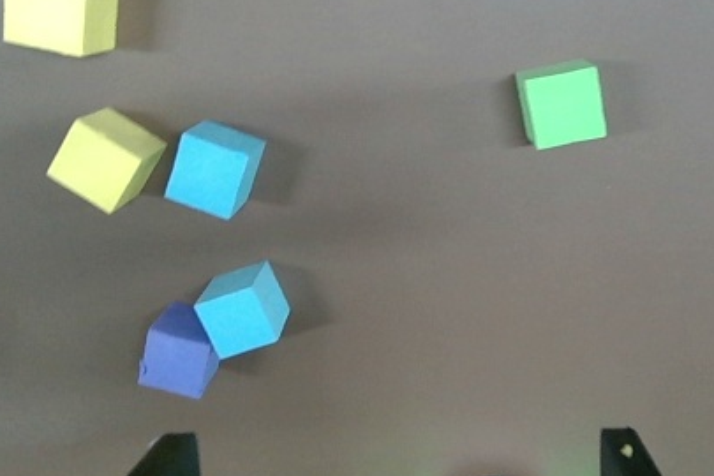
(1) how much to nudge the hand left or right for the teal block at [561, 96]
(in millimetres) Count right as positive.
Solution: 108
(2) How much up-down offset separates the teal block at [561, 96] from the TCP's approach line in the tool frame in millimetres? Positive means up.
Solution: 91
(3) How far should I advance the hand so its fingertips are level with the teal block at [561, 96] in millimetres?
Solution: 402
